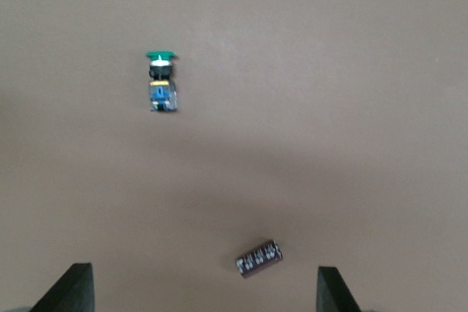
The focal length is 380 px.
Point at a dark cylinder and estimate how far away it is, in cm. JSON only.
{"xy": [257, 259], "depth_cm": 53.9}
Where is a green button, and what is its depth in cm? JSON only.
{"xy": [161, 82], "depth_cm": 49.4}
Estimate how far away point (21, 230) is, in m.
0.57
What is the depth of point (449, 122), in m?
0.52
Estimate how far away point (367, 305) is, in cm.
56.1
